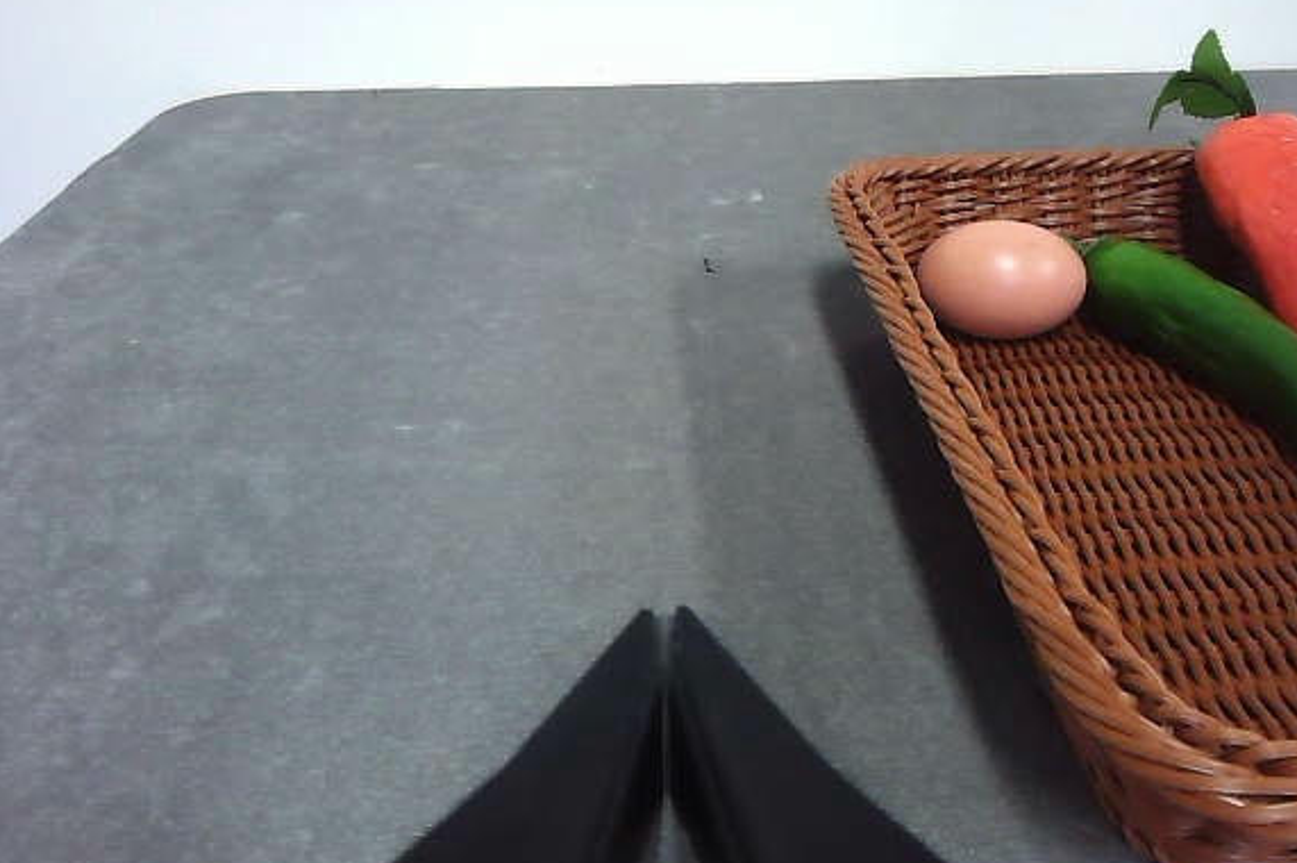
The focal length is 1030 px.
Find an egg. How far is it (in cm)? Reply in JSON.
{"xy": [1000, 280], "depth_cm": 37.5}
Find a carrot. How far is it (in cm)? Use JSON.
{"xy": [1264, 162], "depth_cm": 37.5}
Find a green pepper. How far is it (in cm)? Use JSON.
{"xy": [1152, 296], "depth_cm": 36.9}
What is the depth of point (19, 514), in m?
0.34
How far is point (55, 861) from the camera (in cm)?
23.3
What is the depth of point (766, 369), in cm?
40.2
